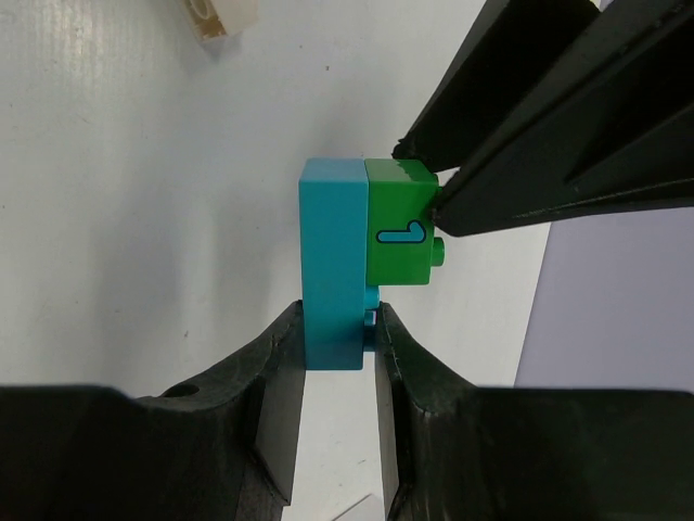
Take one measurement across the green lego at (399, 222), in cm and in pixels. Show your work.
Actual span ~ 1.7 cm
Edges: (369, 222), (431, 222)
Span in the image = 431 - 369 = 62 px
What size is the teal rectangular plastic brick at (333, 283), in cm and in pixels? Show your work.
Actual span ~ 6.6 cm
Edges: (333, 160), (333, 369)
Span in the image = 369 - 160 = 209 px
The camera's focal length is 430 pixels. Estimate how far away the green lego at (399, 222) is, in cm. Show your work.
Depth = focal length * actual span / span in the image = 430 * 1.7 / 62 = 11.8 cm
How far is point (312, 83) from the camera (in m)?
0.264
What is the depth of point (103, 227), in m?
0.203
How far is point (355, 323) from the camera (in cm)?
13.1
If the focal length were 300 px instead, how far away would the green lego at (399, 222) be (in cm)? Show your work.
Depth = focal length * actual span / span in the image = 300 * 1.7 / 62 = 8.2 cm
